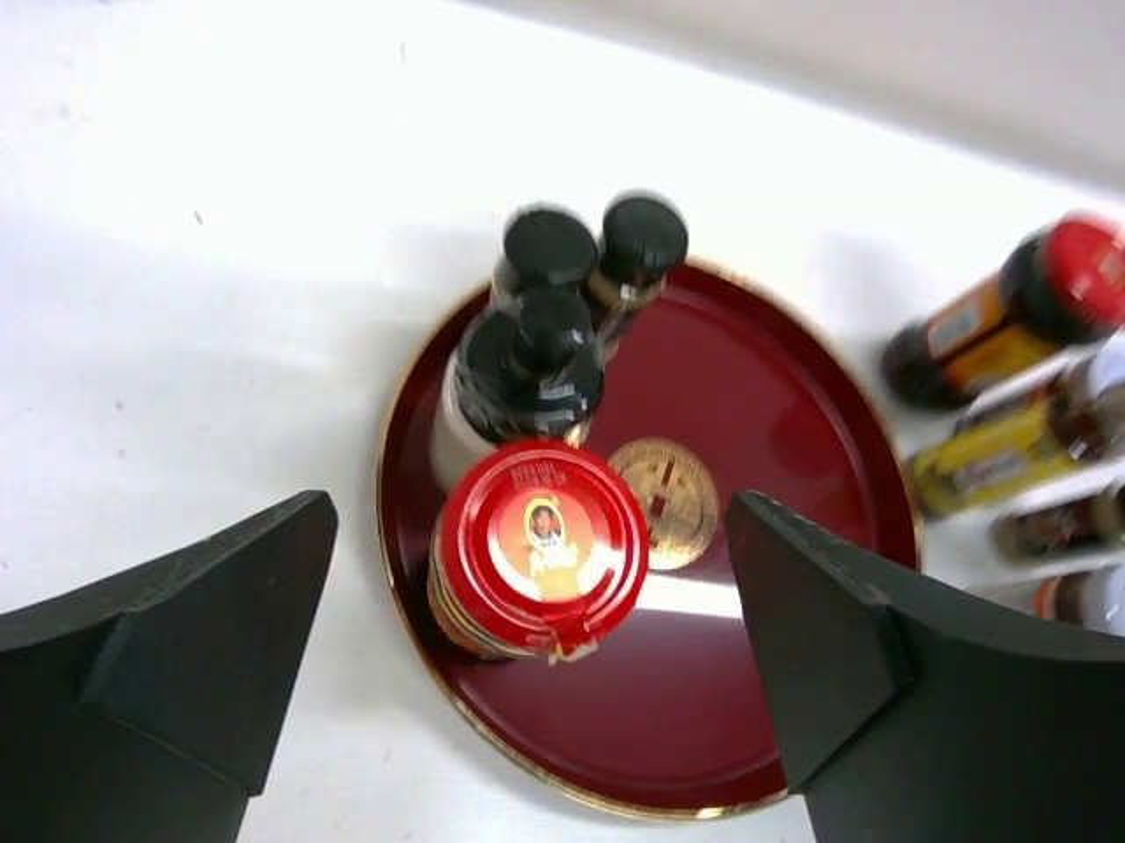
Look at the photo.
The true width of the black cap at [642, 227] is 39 millimetres.
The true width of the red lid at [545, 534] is 64 millimetres.
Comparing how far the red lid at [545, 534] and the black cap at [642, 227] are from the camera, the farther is the black cap.
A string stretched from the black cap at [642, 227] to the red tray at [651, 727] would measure 236 millimetres.
